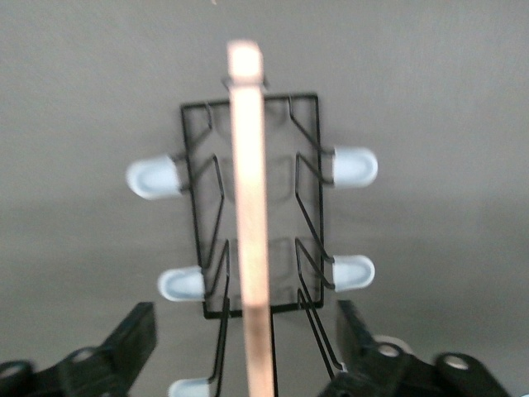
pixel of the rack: column 221, row 192
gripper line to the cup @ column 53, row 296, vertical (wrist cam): Not in frame
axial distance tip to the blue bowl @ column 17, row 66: Not in view
